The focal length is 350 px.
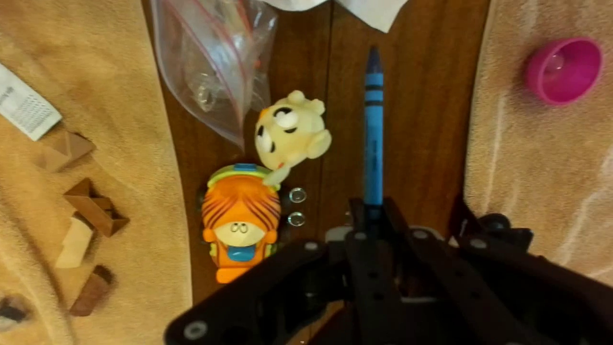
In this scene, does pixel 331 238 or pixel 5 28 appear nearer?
pixel 331 238

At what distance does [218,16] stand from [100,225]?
0.27 meters

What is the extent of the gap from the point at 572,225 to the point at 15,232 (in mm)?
662

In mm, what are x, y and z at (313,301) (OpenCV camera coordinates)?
(2, 44, 122)

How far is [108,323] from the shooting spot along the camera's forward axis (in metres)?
0.49

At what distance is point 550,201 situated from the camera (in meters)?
0.42

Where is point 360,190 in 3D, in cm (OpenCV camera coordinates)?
(6.0, 1.8, 40.6)

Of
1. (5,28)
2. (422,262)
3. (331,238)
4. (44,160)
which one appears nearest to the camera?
(422,262)

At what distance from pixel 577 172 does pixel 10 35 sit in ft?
1.91

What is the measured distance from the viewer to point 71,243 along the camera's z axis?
41.1 centimetres

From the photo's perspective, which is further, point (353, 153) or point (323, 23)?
point (353, 153)

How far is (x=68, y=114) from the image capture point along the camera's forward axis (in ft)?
1.05

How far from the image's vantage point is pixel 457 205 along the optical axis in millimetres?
421

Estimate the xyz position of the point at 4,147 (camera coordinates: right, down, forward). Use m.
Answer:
(-0.301, -0.028, 0.347)

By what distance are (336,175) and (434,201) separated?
0.12 metres

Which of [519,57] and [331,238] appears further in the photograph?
[519,57]

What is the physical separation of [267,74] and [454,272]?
28.1cm

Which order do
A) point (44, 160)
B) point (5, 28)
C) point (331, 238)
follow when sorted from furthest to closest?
point (44, 160) > point (5, 28) > point (331, 238)

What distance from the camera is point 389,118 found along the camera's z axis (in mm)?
364

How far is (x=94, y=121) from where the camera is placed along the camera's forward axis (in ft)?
1.10

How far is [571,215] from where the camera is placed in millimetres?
433

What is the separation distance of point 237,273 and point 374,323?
1.130 ft

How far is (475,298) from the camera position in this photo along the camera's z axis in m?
0.09
